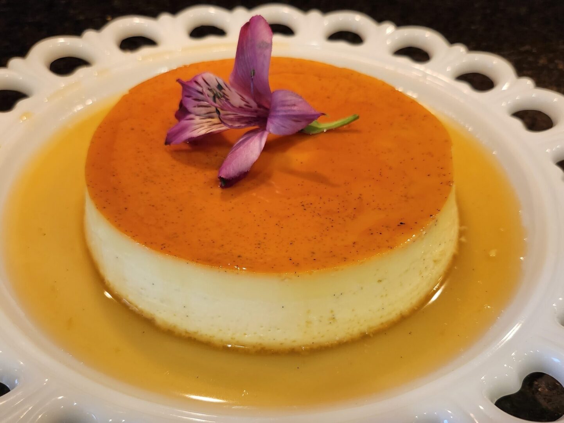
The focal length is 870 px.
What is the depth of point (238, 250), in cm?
30.6
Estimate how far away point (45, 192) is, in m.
0.376
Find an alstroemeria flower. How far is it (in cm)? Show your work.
Location: (242, 104)
Edge pixels: (164, 143), (271, 51)
Size in the image = sqrt((271 - 164)^2 + (143 - 51)^2) = 141 px
True size: about 5.4 cm
Depth = focal length * true size / size in the image = 870 * 5.4 / 141 = 33.3 cm
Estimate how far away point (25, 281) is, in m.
0.337
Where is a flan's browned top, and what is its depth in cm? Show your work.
Location: (283, 182)
Edge pixels: (88, 179), (449, 170)
Size in the image = sqrt((449 - 88)^2 + (179 - 170)^2) = 361 px
True size: about 13.7 cm
Depth = focal length * true size / size in the image = 870 * 13.7 / 361 = 33.0 cm
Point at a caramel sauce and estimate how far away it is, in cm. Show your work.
Location: (235, 373)
Edge pixels: (14, 286), (507, 302)
Size in the image = sqrt((507 - 14)^2 + (302 - 286)^2) = 493 px
True size: about 18.7 cm
Depth = focal length * true size / size in the image = 870 * 18.7 / 493 = 33.0 cm
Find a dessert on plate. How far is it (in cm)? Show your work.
Location: (270, 200)
Edge pixels: (87, 189), (457, 214)
Size in the image = sqrt((457 - 87)^2 + (214 - 189)^2) = 371 px
True size: about 13.9 cm
Depth = focal length * true size / size in the image = 870 * 13.9 / 371 = 32.6 cm
